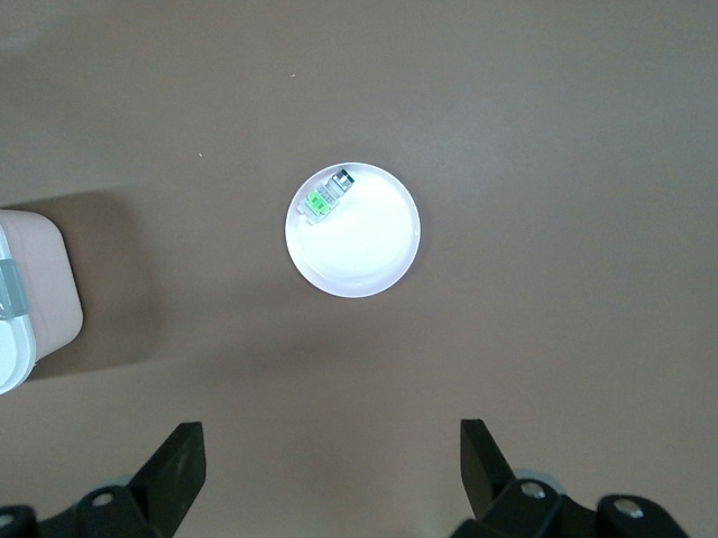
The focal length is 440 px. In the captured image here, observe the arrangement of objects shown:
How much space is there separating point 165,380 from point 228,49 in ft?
1.579

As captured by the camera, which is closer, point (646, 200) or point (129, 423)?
point (646, 200)

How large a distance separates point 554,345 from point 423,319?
19.4cm

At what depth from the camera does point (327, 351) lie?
635 millimetres

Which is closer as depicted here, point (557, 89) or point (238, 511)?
point (557, 89)

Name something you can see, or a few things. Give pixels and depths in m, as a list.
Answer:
- pink plate [365, 247]: 0.610 m

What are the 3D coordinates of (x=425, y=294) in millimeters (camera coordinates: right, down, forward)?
(91, 33, 620)

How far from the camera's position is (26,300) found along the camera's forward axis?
1.613 feet

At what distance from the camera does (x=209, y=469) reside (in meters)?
0.664

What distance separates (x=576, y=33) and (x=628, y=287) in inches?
13.94

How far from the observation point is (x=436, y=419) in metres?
0.644

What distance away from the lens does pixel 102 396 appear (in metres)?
0.653

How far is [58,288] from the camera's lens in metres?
0.577

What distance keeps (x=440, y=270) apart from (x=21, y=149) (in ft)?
2.015

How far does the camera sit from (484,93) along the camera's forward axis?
581 mm

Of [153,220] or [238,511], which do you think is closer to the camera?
[153,220]

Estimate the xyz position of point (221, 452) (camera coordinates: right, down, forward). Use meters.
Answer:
(-0.214, 0.278, 0.660)

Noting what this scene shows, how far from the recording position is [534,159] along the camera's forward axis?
591 mm
